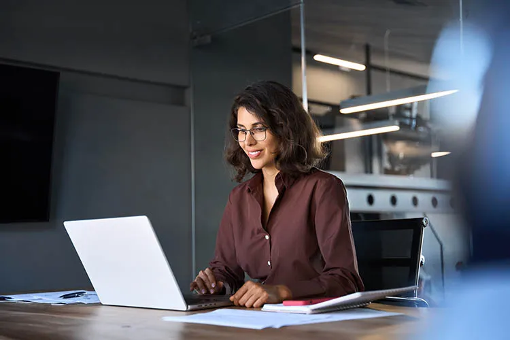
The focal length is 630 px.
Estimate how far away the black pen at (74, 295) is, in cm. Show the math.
Opposite edges: (59, 297), (86, 293)
Actual size parallel to the image plane ≈ 8.9 cm
Apparent size = √((86 − 59)² + (297 − 293)²) = 27 px
Distance = focal length × actual size / apparent size = 630 × 8.9 / 27 = 207.7 cm
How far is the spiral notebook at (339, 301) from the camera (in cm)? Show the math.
Opposite edges: (262, 310), (415, 290)
Actual size parallel to the image plane ≈ 34.3 cm
Apparent size = √((415 − 262)² + (310 − 290)²) = 154 px
Distance = focal length × actual size / apparent size = 630 × 34.3 / 154 = 140.3 cm
